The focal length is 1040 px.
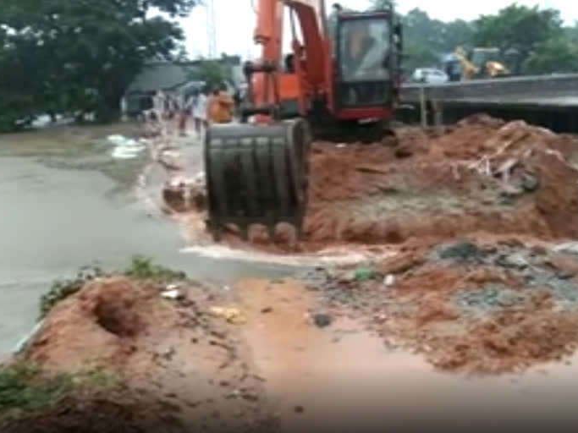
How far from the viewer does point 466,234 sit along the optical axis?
37.5ft

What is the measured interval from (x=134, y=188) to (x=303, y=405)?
11790mm

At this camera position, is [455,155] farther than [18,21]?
No

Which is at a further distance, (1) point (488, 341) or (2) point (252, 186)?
(2) point (252, 186)

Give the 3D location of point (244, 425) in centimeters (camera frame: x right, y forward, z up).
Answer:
(-25, 584, -117)

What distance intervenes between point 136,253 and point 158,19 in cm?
3251

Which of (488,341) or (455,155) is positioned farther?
(455,155)

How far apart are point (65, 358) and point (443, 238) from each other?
19.1 feet

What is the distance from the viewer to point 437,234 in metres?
11.8

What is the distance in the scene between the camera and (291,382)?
6723mm

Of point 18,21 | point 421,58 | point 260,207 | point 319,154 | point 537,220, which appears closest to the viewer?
point 260,207

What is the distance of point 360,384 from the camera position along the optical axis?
6602 millimetres

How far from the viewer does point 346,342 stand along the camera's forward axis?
24.5 ft

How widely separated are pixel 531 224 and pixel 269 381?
19.2ft

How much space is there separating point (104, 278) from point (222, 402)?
2636 mm

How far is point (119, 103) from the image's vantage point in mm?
43023

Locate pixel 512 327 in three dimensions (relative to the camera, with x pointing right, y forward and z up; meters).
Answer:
(1.54, 7.22, -0.77)

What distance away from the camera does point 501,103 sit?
65.9 feet

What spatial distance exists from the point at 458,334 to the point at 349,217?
4894mm

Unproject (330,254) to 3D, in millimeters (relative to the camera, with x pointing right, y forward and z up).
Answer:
(430, 10836, -399)

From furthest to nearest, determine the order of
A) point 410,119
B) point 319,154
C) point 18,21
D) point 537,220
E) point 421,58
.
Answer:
point 421,58
point 18,21
point 410,119
point 319,154
point 537,220

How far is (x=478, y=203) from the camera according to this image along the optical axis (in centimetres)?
1207

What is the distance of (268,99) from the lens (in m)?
11.1
